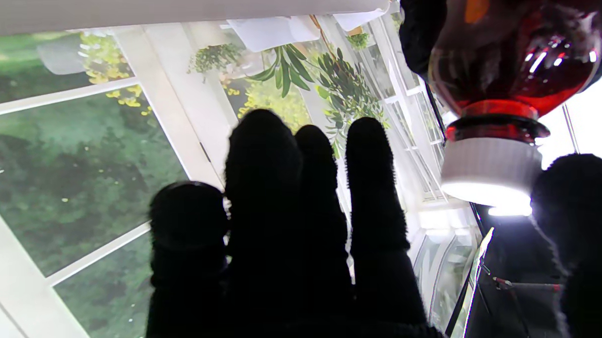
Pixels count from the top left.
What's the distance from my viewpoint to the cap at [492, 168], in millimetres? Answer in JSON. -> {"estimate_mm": 86}
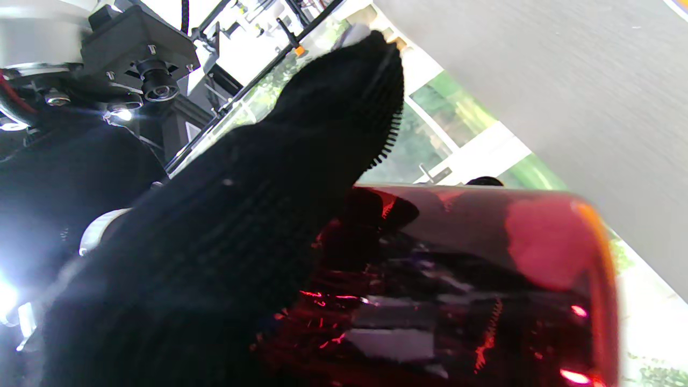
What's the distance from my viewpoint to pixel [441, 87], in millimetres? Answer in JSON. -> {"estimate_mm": 618}
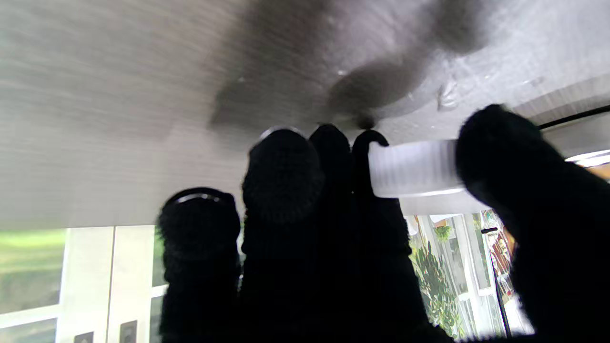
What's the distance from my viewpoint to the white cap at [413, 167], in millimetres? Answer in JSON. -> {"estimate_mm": 86}
